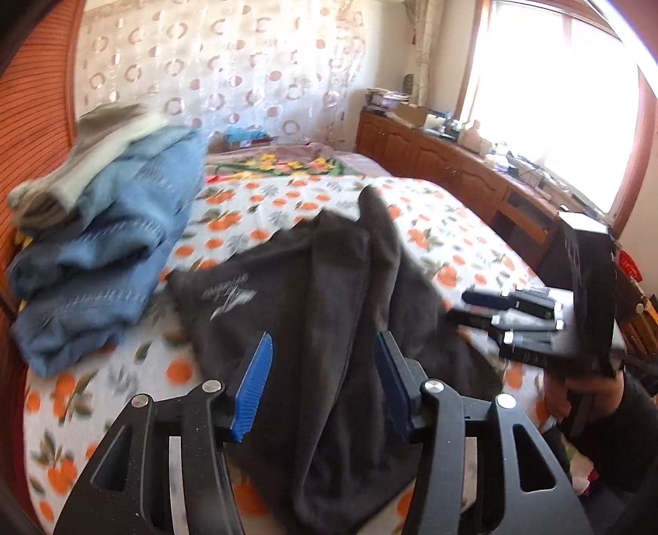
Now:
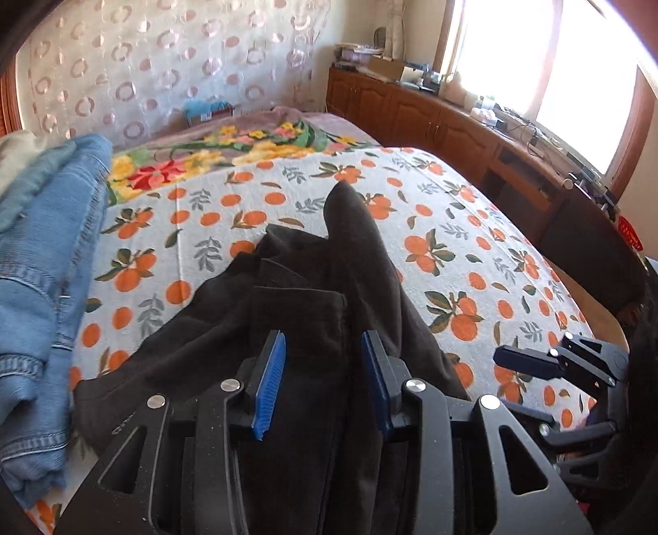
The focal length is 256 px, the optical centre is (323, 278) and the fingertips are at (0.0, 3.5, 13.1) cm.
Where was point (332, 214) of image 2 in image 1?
[364, 203]
